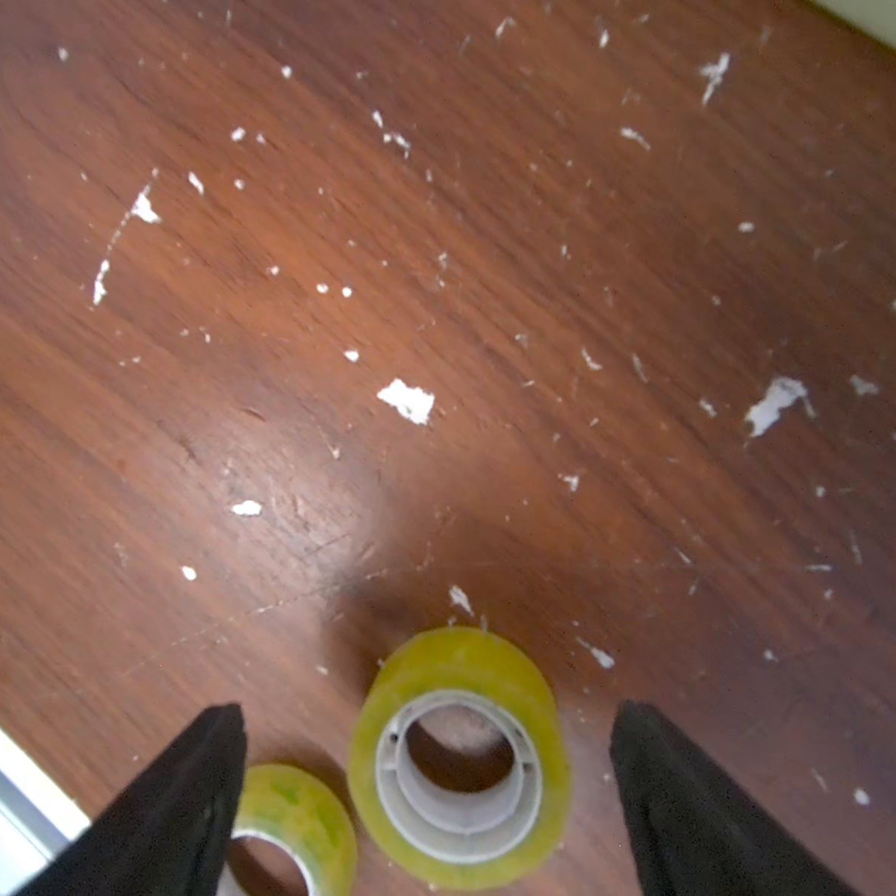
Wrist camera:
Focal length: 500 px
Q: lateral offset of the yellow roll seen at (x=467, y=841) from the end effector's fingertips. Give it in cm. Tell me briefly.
Roughly 1.4 cm right for the yellow roll seen at (x=467, y=841).
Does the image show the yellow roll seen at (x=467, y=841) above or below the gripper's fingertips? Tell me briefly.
In the image, the yellow roll seen at (x=467, y=841) is below the gripper's fingertips.
